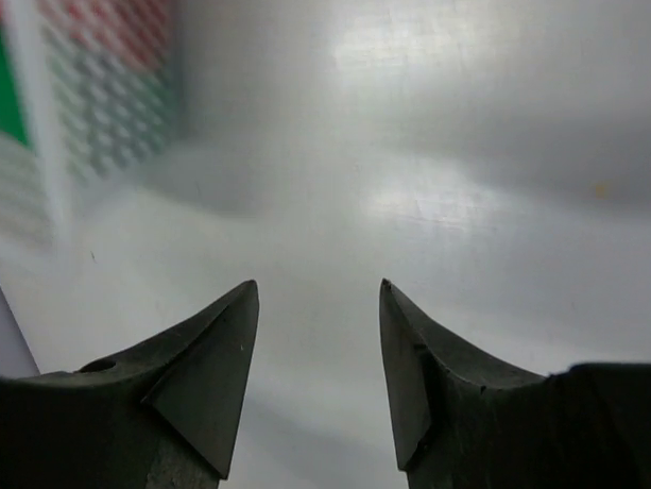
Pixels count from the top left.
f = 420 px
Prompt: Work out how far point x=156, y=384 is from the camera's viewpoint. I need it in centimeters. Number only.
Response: 6.7

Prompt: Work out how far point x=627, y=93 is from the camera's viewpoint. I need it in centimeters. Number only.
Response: 14.8

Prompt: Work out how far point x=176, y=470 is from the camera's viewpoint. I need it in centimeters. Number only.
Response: 7.7

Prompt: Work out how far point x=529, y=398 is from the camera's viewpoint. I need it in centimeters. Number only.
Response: 4.2

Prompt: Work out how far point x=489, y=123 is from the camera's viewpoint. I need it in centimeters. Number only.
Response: 17.4

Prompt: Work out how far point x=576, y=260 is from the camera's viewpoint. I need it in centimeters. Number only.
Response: 18.0

